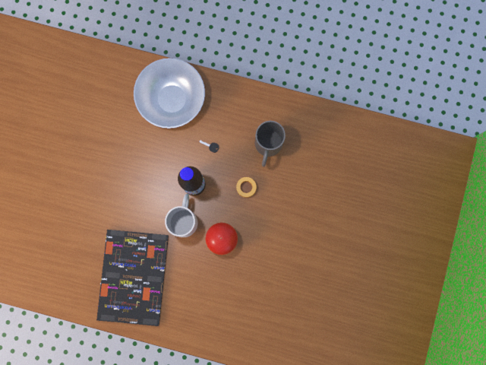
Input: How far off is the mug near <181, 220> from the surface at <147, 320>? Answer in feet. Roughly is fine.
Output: about 1 foot
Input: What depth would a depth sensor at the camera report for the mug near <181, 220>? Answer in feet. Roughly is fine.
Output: about 6 feet
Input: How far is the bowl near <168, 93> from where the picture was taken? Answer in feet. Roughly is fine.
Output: about 6 feet
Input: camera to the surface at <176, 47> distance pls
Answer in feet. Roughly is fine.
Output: about 9 feet
